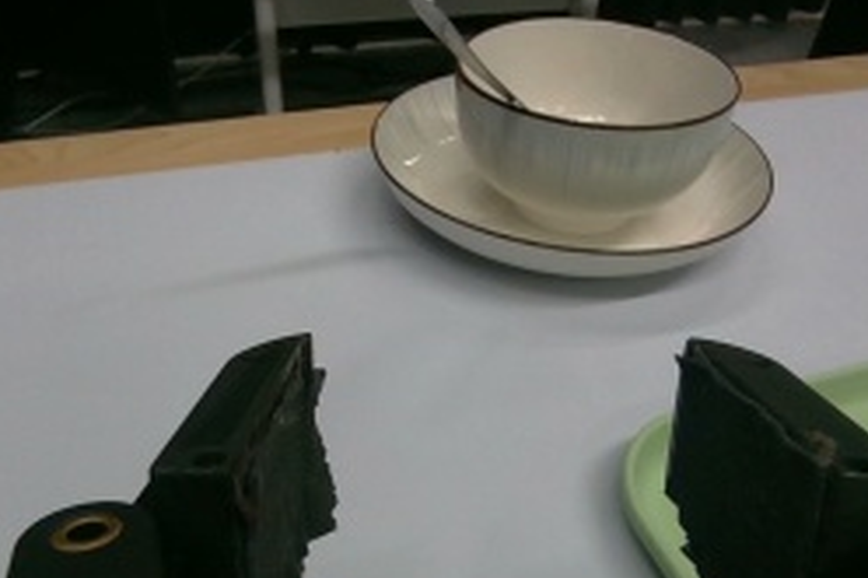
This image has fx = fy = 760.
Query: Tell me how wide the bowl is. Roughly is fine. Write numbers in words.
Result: One hundred three millimetres.
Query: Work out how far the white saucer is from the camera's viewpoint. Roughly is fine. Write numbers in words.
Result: Three hundred forty-one millimetres.
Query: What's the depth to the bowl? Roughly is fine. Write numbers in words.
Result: Two hundred seventy-six millimetres.
